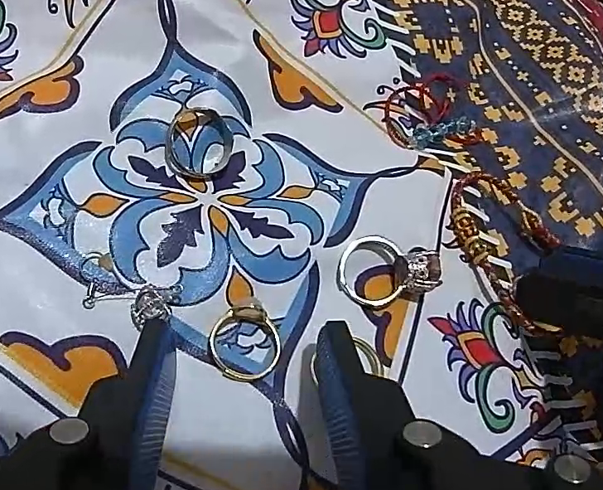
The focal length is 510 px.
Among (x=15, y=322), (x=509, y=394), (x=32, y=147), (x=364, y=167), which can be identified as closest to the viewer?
(x=15, y=322)

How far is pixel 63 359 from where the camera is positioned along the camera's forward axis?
107 millimetres

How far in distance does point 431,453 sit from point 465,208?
0.126 metres

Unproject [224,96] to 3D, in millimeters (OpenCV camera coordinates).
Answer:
(-25, -49, 162)

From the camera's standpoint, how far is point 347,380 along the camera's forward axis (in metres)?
0.098

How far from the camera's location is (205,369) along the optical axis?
0.396 ft

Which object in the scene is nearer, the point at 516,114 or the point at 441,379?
the point at 441,379

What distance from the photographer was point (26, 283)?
11.1 cm

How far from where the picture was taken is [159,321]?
0.116 metres

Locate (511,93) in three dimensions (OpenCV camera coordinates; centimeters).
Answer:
(10.5, -7.2, 22.9)

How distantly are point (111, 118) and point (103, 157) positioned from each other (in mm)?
15

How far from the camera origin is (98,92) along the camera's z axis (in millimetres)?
145

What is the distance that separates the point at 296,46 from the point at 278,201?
0.067m

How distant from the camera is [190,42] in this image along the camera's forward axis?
0.524ft

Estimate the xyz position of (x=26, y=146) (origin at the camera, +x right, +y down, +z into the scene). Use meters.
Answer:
(-0.077, -0.027, 0.127)

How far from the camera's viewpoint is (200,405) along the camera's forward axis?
115 millimetres

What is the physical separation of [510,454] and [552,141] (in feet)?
0.467

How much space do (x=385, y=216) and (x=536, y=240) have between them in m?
0.073

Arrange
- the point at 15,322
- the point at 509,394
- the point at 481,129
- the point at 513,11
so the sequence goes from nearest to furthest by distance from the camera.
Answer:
the point at 15,322 → the point at 509,394 → the point at 481,129 → the point at 513,11

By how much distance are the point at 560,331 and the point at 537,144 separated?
0.090 m

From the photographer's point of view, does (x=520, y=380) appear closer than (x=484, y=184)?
Yes

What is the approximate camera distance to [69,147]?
0.132 m

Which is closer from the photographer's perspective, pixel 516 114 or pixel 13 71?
pixel 13 71
